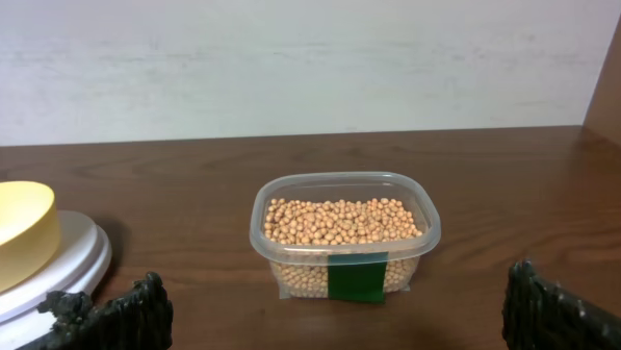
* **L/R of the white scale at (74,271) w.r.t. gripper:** Left
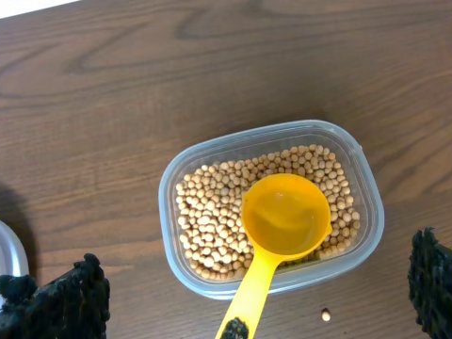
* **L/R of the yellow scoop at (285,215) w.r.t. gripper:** Right
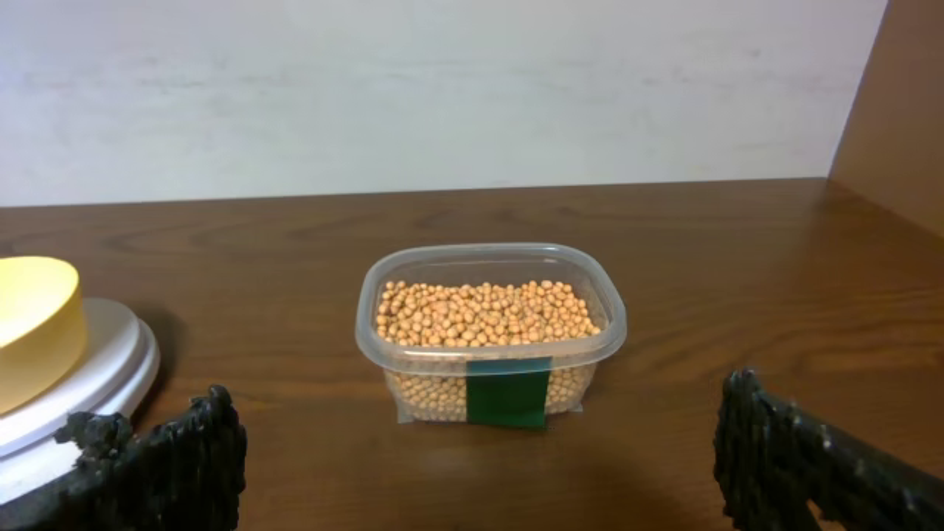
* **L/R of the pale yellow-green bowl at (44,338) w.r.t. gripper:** Left
